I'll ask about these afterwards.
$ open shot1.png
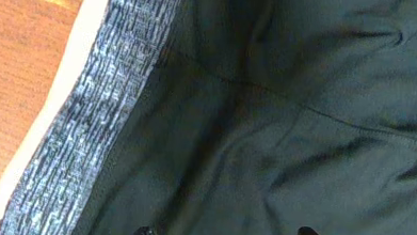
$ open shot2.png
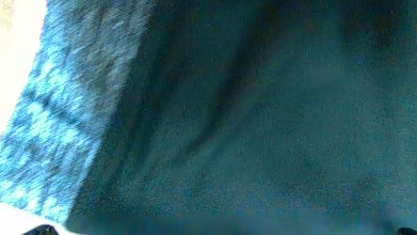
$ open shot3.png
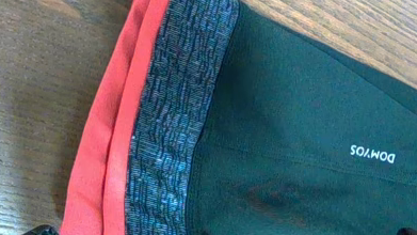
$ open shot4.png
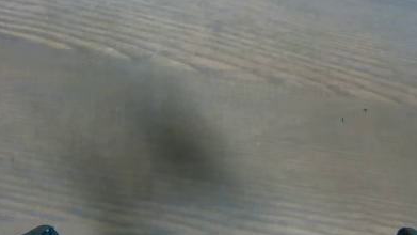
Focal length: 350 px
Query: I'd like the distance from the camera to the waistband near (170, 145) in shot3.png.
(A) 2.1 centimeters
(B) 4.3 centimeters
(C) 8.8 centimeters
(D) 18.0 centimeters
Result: D
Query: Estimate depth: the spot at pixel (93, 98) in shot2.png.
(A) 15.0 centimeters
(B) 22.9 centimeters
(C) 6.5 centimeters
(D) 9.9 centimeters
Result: A
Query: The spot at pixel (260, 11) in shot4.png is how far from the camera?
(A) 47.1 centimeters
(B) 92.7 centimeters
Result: A
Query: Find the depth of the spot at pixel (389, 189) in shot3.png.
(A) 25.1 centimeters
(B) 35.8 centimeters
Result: A
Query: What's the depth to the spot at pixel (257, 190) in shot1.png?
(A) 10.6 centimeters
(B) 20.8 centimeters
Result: B
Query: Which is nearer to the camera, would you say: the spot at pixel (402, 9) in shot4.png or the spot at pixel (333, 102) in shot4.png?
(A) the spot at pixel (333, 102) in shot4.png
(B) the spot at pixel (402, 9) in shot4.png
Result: A
